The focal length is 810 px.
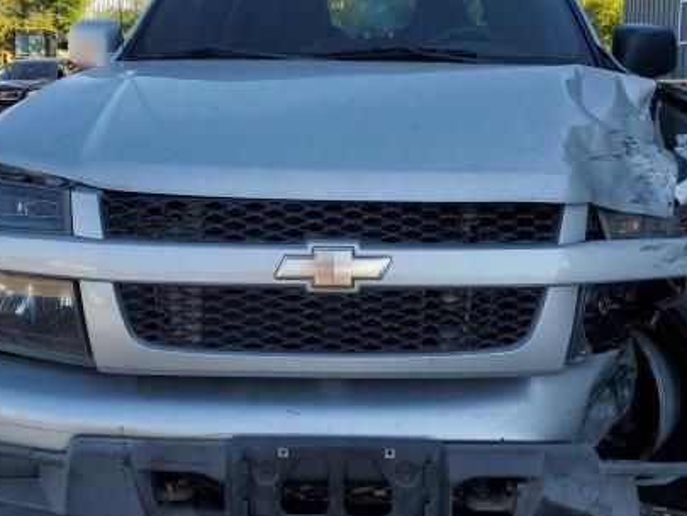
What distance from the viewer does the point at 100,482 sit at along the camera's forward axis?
5.52ft

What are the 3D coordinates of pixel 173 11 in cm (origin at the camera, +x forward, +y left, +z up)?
(304, 64, 93)

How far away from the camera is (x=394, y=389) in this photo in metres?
1.74

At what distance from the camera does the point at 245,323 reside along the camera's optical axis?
5.66ft

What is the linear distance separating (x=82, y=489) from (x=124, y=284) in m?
0.43

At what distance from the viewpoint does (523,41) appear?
277 centimetres

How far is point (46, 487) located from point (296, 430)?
0.57 meters

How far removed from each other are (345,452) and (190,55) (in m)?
1.63

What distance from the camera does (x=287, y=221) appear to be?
5.53 ft

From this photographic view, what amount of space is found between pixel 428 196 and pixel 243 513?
747 millimetres

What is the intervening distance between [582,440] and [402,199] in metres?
0.67

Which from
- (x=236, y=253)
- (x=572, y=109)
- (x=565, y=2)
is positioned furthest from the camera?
(x=565, y=2)

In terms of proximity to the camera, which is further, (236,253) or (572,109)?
(572,109)

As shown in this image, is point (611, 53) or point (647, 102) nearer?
point (647, 102)

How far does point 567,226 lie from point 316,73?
909mm

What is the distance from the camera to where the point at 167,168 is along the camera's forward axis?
66.8 inches

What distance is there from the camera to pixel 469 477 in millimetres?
1624

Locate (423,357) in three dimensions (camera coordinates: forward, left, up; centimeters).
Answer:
(171, -17, -21)

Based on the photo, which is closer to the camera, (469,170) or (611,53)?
(469,170)

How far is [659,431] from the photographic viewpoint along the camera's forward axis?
212 cm

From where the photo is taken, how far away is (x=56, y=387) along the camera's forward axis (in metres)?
1.75

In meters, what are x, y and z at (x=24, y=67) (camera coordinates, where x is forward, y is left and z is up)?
(18.04, 7.10, 4.25)

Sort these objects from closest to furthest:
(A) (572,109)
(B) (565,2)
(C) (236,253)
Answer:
(C) (236,253), (A) (572,109), (B) (565,2)
